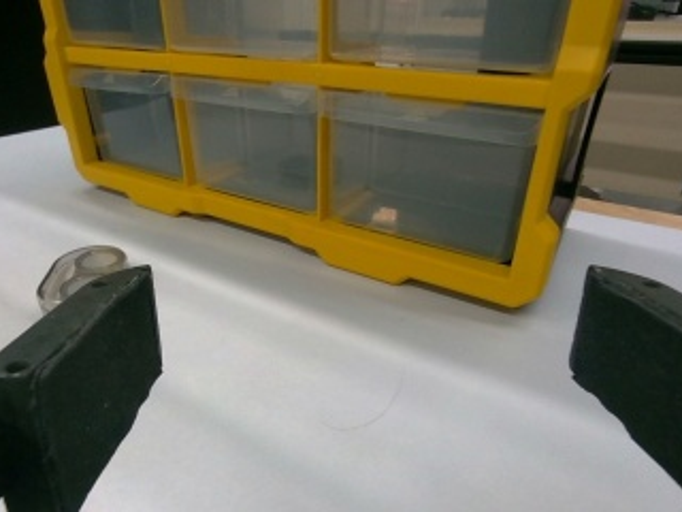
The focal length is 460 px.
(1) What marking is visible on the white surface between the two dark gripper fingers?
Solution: A thin, curved line resembling a hair is visible on the white surface.
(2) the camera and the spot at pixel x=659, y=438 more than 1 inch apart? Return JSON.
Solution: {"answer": true}
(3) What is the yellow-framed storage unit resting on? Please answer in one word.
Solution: Table
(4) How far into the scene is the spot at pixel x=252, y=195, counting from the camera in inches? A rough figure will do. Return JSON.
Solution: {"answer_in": 13}
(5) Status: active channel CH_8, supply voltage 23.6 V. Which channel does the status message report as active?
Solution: The status message reports CH_8 as the active channel.
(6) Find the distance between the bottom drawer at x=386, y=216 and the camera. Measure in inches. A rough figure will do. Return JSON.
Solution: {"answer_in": 11}
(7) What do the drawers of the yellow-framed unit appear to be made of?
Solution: Translucent plastic
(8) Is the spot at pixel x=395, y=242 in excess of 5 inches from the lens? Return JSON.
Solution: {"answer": true}
